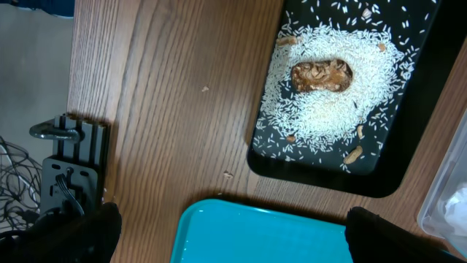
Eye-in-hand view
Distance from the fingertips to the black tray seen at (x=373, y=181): 28.1 centimetres.
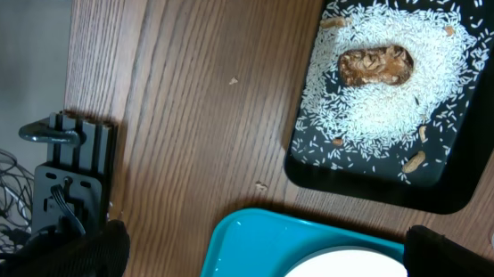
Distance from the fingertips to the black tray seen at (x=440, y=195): 28.1 centimetres.
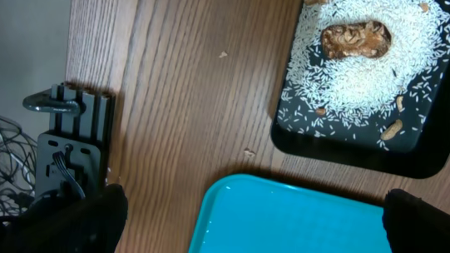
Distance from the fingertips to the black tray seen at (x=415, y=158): 28.2 centimetres.
